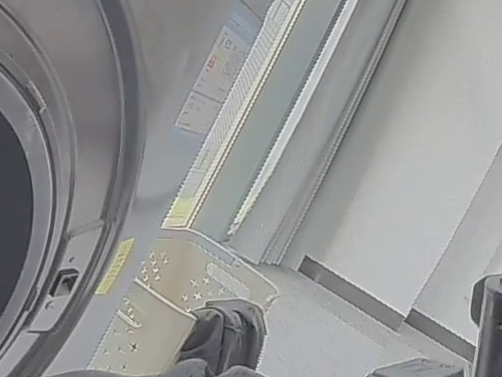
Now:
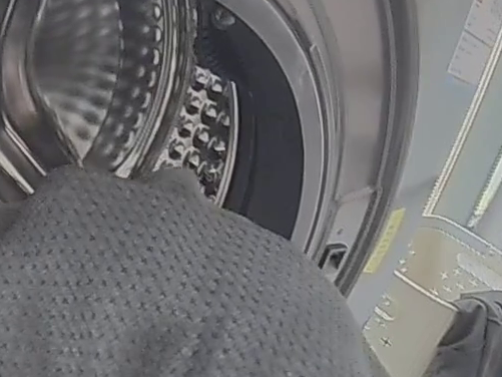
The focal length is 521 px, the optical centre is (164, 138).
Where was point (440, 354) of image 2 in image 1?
[181, 358]
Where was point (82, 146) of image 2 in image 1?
out of view
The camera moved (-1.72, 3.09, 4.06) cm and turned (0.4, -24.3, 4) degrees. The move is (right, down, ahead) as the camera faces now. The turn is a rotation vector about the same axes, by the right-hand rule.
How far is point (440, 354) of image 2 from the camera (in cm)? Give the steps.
In image 1: (181, 358)
Lens distortion: too large to triangulate
Depth by eye ≈ 59.0 cm
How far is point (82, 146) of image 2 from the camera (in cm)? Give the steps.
In image 1: out of view, so can't triangulate
Depth by eye ≈ 55.9 cm
